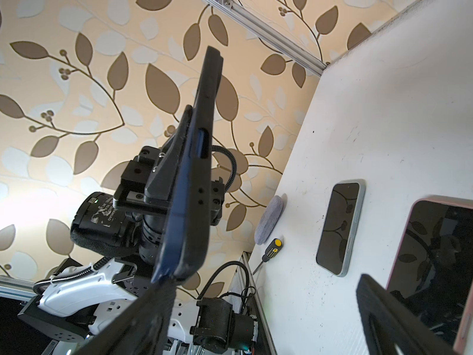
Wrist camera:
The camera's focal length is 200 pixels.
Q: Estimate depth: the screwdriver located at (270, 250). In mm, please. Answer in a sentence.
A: Relative to the camera, the screwdriver located at (270, 250) sits at a depth of 522 millimetres.
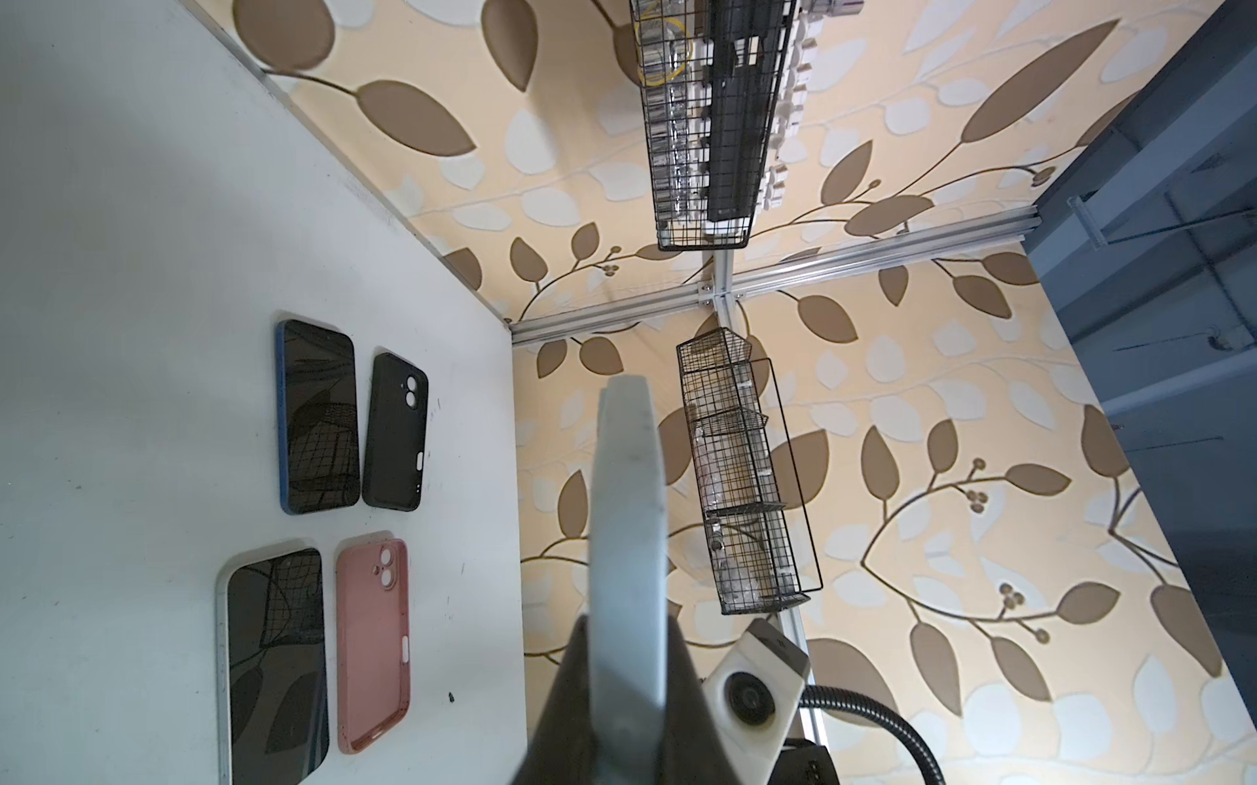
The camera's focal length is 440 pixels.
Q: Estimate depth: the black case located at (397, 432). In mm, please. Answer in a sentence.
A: Relative to the camera, the black case located at (397, 432) sits at a depth of 462 millimetres.
